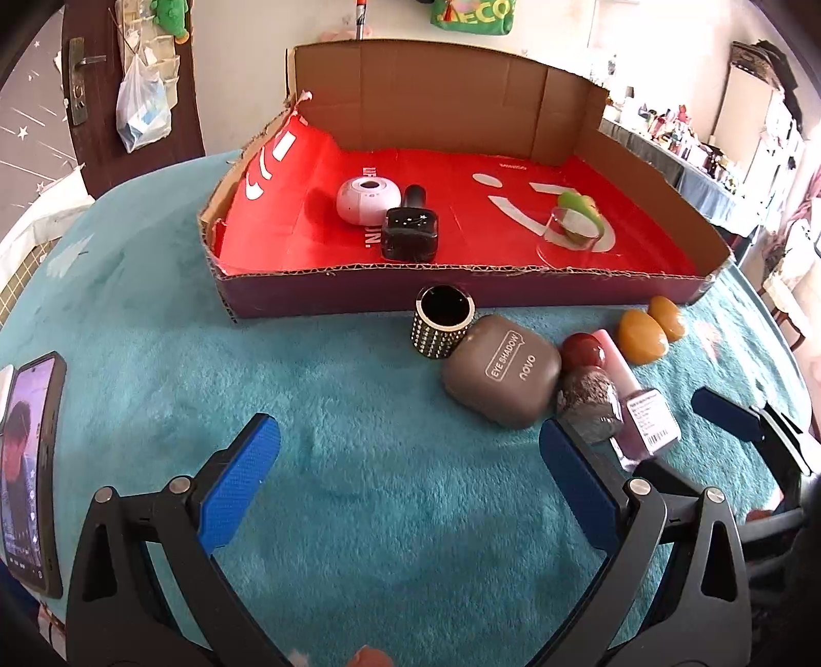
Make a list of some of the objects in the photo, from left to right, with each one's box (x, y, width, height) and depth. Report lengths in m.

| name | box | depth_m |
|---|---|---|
| red cardboard box | [200, 40, 529, 278] | 0.318 |
| black nail polish bottle | [381, 185, 57, 78] | 0.182 |
| clear plastic cup | [537, 207, 66, 62] | 0.189 |
| dark glitter bottle | [557, 366, 66, 78] | 0.118 |
| dark red ball | [560, 332, 45, 41] | 0.138 |
| pink nail polish bottle | [592, 329, 89, 143] | 0.112 |
| orange plastic fruit | [617, 310, 52, 55] | 0.151 |
| orange plastic fruit | [648, 296, 40, 47] | 0.168 |

